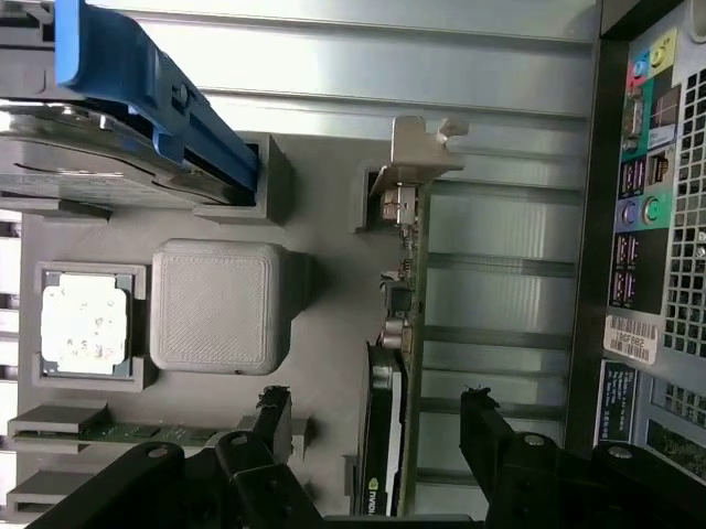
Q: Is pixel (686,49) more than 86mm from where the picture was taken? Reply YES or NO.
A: YES
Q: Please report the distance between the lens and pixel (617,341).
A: 208mm
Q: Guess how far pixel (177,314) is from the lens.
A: 91mm
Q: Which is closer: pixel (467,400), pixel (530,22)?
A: Pixel (467,400)
